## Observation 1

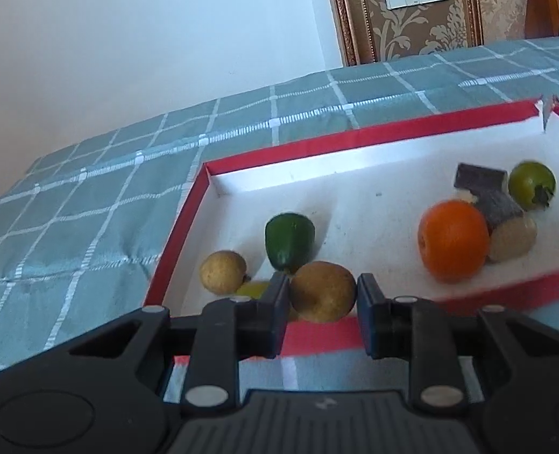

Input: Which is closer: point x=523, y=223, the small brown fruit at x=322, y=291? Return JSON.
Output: {"answer": "small brown fruit at x=322, y=291"}
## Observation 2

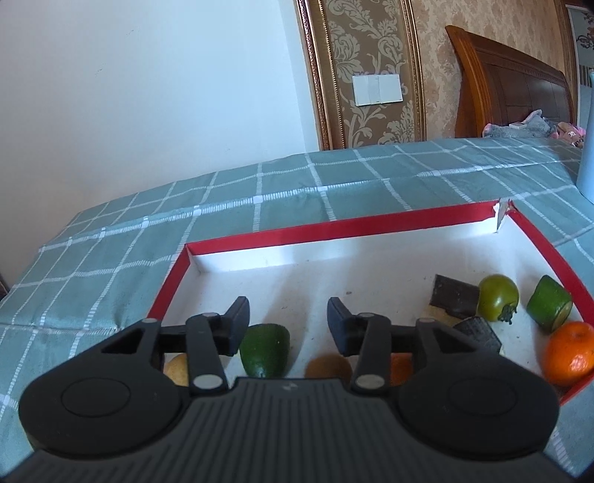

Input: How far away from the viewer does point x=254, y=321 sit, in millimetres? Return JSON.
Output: {"answer_mm": 198}
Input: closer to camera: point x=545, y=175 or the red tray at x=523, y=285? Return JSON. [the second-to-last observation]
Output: {"answer": "red tray at x=523, y=285"}
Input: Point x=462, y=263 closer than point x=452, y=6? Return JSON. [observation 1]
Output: {"answer": true}
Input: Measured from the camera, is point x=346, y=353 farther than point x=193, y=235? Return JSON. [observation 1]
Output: {"answer": false}
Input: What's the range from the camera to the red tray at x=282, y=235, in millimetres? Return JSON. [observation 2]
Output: {"answer_mm": 241}
